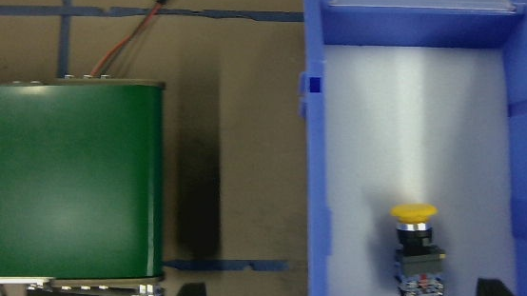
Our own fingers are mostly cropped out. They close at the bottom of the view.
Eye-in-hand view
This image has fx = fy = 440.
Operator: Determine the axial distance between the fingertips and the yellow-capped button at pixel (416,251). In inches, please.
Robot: about 7.9 in
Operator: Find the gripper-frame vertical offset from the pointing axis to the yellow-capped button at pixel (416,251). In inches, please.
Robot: 2.5 in down
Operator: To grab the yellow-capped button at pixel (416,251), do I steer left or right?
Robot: right
